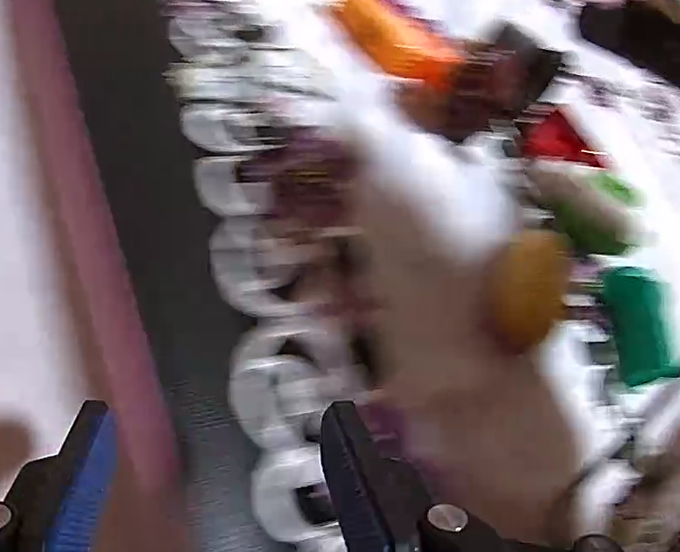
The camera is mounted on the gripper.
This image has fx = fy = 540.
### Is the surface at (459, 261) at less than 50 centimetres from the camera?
yes

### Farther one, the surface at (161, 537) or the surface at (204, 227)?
The farther one is the surface at (204, 227).

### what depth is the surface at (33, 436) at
Maybe 14.3 centimetres.

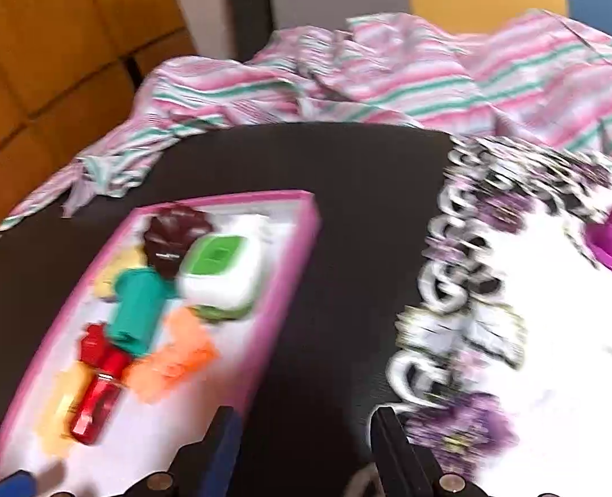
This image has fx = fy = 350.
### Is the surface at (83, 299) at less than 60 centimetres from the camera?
yes

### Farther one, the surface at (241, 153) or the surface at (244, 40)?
The farther one is the surface at (244, 40).

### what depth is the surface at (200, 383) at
Maybe 19.9 centimetres.

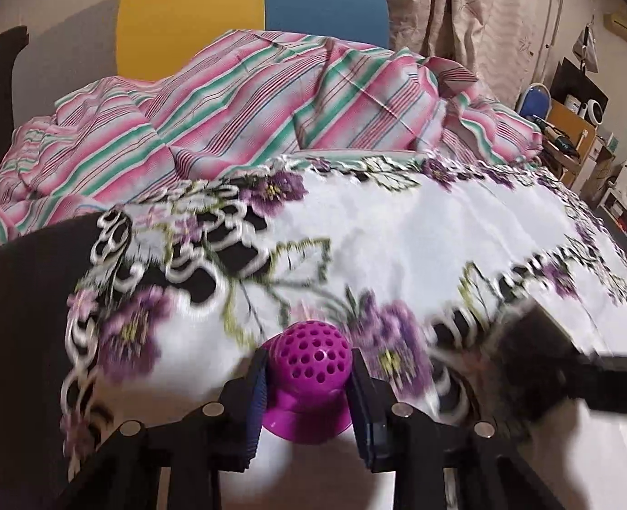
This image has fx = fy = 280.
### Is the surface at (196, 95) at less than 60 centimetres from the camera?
yes

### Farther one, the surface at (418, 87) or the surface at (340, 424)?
The farther one is the surface at (418, 87).

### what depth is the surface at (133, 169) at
Maybe 32.9 centimetres.

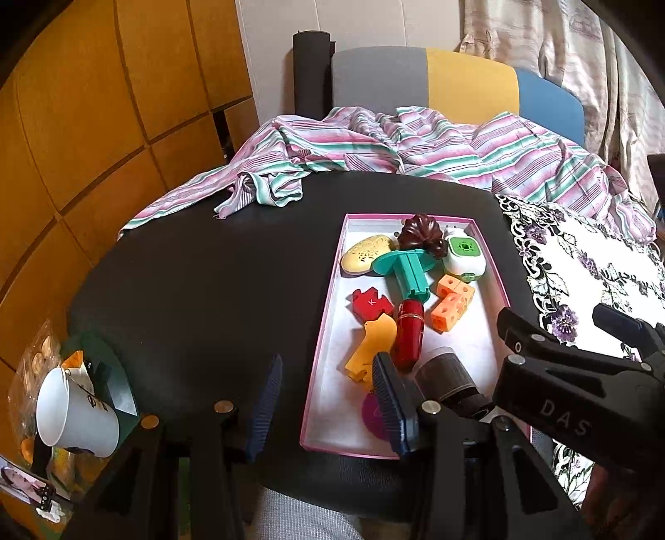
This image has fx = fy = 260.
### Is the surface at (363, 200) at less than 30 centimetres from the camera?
no

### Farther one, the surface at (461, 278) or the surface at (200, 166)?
The farther one is the surface at (200, 166).

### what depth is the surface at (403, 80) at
Maybe 68.5 centimetres.

